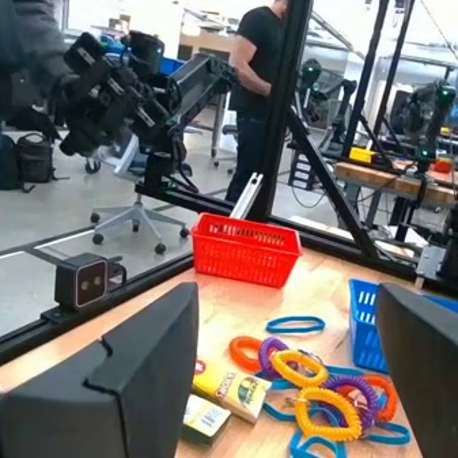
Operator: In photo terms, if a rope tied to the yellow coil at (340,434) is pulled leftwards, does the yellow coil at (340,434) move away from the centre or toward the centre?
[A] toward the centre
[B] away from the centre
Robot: [A]
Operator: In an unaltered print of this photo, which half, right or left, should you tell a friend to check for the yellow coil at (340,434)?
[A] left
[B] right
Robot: [B]
